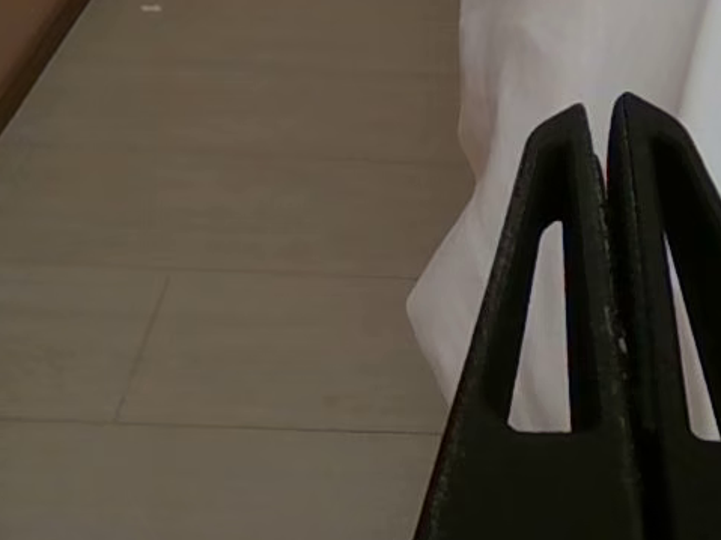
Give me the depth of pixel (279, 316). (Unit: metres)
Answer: ~1.091m
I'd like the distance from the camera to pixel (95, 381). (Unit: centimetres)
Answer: ~104.2cm
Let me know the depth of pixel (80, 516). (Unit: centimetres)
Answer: ~93.3cm
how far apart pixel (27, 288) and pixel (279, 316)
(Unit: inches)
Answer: ~11.0in
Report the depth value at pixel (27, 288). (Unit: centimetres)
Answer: ~114.2cm
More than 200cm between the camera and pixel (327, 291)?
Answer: no
